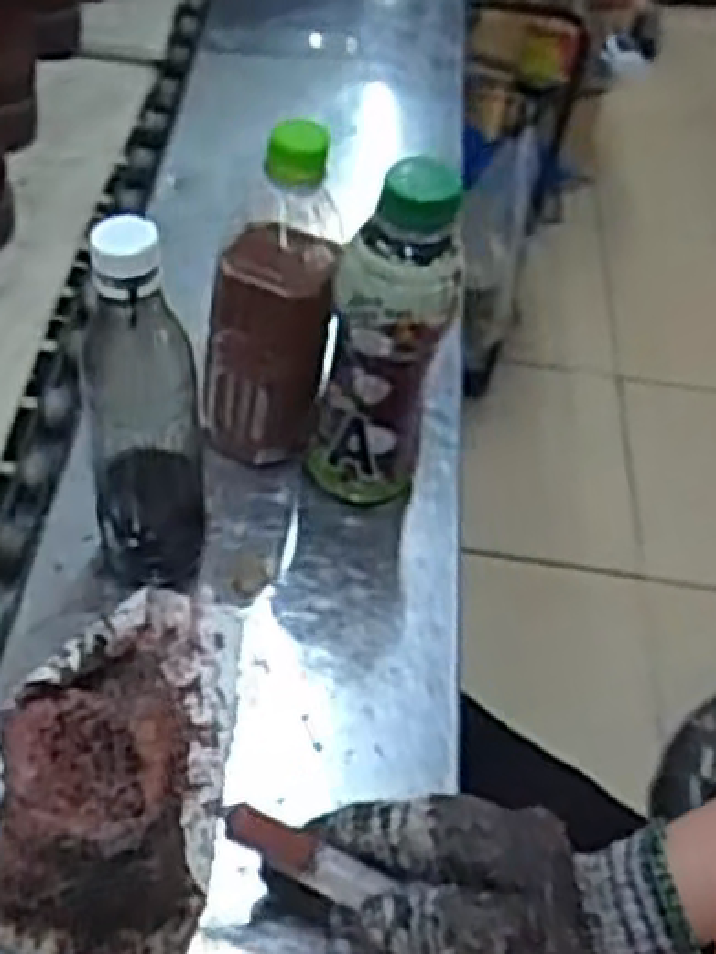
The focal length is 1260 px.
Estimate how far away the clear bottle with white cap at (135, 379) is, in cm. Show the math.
Endpoints: (123, 214), (158, 585)
Actual size ≈ 18.2 cm
Size in the image = sqrt((158 - 123)^2 + (585 - 214)^2) = 373 px
Distance = focal length * actual size / size in the image = 1260 * 18.2 / 373 = 61.5 cm
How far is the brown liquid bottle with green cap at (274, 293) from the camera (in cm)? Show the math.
Endpoints: (302, 117), (250, 467)
Actual size ≈ 19.3 cm
Size in the image = sqrt((302 - 250)^2 + (467 - 117)^2) = 354 px
Distance = focal length * actual size / size in the image = 1260 * 19.3 / 354 = 68.7 cm
